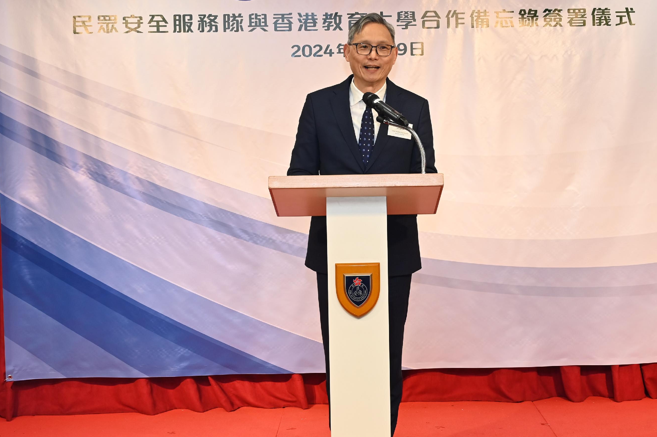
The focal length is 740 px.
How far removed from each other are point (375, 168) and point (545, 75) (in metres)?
1.66

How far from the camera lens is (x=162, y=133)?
383 centimetres

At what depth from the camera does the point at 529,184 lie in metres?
3.80

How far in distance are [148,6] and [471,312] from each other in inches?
89.9

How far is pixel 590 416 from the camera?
3.57 meters

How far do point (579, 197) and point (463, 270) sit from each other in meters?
0.70

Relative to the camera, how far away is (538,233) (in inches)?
150

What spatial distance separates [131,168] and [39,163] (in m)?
0.47

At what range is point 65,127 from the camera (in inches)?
151

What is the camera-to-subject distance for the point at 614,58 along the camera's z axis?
380 cm

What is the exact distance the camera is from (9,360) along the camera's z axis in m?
3.84

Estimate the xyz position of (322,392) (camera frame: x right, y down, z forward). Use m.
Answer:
(-0.03, 0.91, 3.89)

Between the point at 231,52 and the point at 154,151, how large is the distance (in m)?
0.64

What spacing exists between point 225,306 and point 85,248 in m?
0.77

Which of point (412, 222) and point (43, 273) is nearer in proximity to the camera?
point (412, 222)

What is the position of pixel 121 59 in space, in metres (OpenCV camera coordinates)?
(-1.05, -0.81, 3.83)

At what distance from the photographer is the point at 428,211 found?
98.3 inches

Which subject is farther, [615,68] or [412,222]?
[615,68]

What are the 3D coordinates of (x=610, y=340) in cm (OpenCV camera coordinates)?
(147, 64, 382)

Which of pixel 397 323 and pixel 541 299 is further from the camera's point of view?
pixel 541 299

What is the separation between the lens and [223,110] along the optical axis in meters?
3.82
